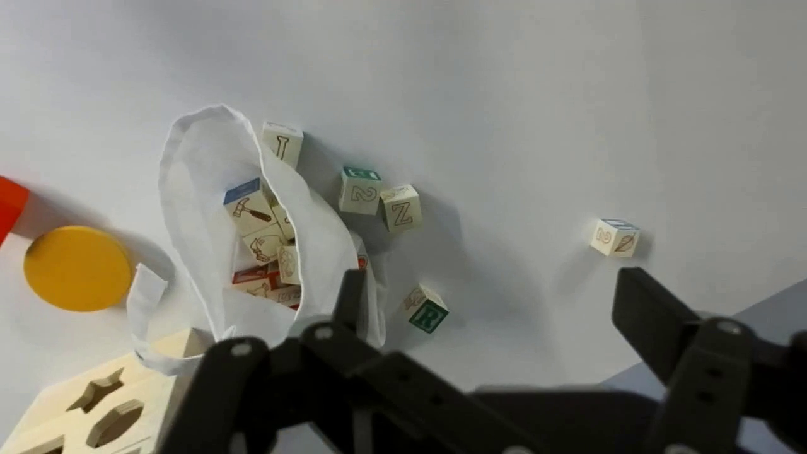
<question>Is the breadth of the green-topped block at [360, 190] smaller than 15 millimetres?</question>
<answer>no</answer>
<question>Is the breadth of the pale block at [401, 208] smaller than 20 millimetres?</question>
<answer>no</answer>
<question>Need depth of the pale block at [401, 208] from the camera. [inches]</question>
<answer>approx. 15.2 inches</answer>
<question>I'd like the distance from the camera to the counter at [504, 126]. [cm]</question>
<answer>approx. 41.1 centimetres</answer>
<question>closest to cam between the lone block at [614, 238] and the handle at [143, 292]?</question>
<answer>the handle</answer>
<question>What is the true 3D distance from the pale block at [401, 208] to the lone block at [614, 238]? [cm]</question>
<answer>approx. 21.7 centimetres</answer>
